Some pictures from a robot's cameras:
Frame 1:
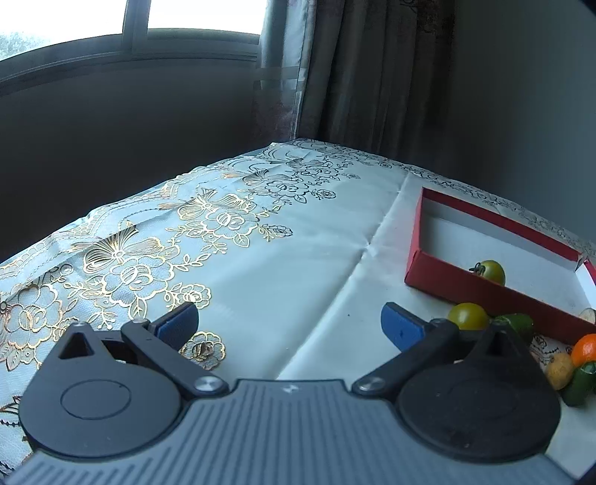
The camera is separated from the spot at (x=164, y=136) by 67.7 cm.
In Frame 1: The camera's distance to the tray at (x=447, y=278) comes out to 19.7 cm.
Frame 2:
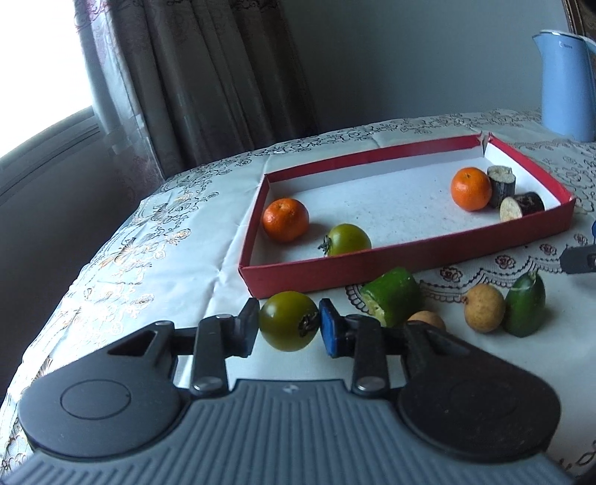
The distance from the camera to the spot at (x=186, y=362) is 18.2 cm.
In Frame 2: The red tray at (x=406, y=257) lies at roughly 18.3 cm from the camera.
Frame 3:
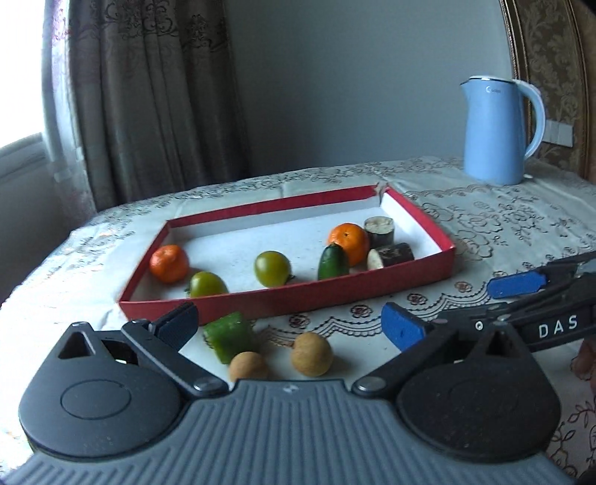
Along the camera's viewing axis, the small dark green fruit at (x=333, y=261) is 24.1 cm out.
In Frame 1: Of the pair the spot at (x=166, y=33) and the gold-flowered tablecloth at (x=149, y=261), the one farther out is the spot at (x=166, y=33).
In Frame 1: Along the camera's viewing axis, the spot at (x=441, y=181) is 52.1 cm out.
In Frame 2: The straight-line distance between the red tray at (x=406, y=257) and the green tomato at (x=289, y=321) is 10.2 cm.
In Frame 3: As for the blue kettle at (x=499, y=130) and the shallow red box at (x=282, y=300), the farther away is the blue kettle.
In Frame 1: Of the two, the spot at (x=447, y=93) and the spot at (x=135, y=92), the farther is the spot at (x=447, y=93).
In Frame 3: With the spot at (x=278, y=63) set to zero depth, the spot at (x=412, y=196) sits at -66.1 cm.
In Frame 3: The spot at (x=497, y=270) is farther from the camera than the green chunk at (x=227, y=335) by 5.1 cm.
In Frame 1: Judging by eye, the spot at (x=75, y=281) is 17.3 cm from the camera.
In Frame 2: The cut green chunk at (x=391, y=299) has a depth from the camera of 15.3 cm.
